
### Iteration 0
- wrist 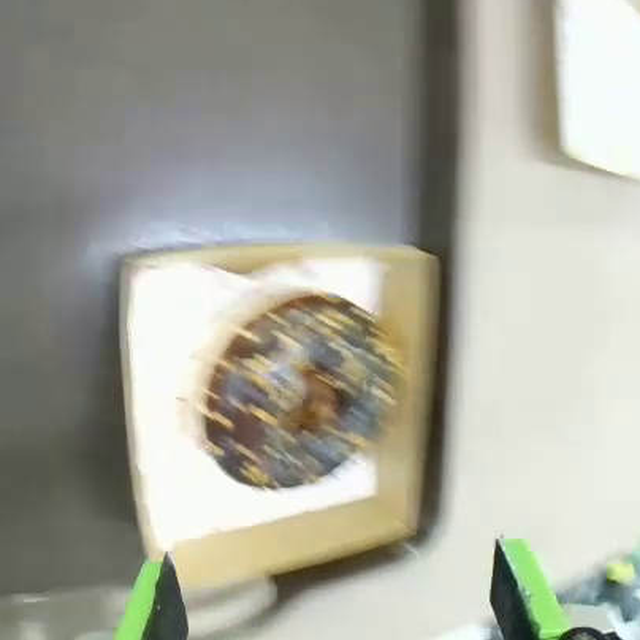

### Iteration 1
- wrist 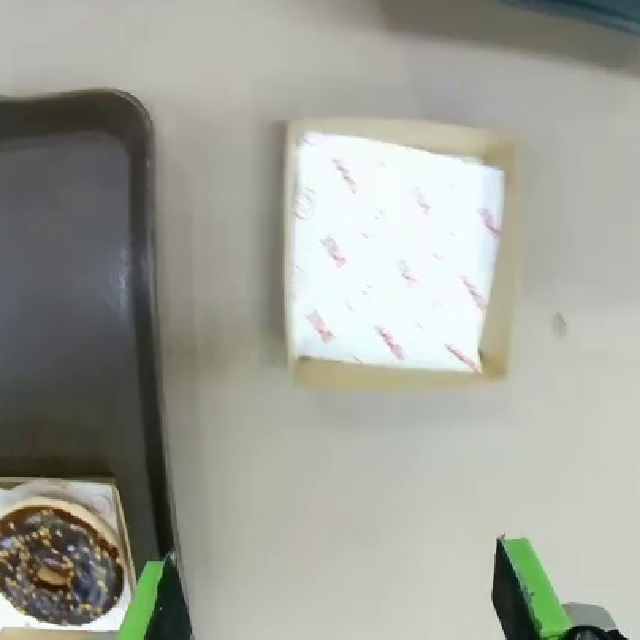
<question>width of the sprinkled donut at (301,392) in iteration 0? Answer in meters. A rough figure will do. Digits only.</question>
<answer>0.09</answer>
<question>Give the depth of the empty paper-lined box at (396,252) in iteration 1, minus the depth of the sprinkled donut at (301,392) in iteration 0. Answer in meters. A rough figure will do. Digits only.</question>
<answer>0.09</answer>
